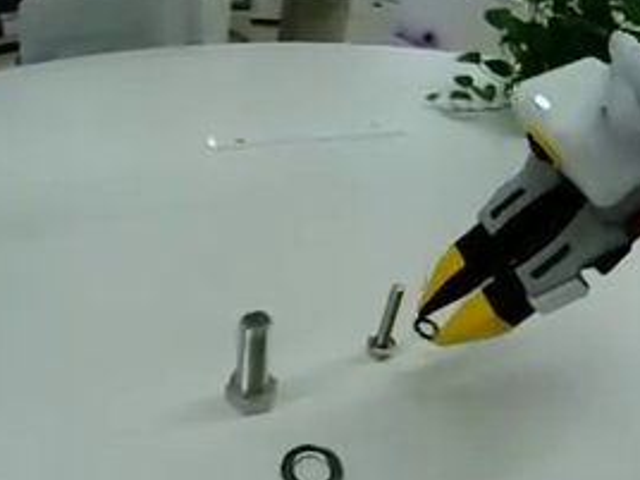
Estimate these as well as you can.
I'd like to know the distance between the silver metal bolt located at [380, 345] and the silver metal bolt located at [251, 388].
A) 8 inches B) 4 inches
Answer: B) 4 inches
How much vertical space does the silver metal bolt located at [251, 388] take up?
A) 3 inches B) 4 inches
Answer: A) 3 inches
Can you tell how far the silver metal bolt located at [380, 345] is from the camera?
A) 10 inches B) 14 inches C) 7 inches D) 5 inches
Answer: B) 14 inches
